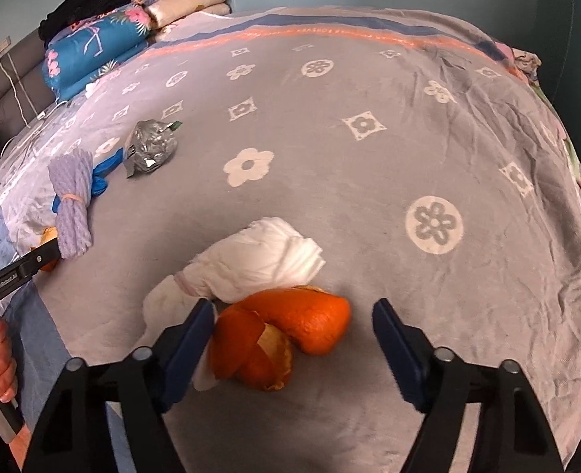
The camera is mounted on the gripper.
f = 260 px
camera depth of the point at <465, 102> (centimeters): 21.7
camera range to the point at <343, 117> (centimeters): 23.3
depth reading for the point at <286, 101> (centimeters): 26.5
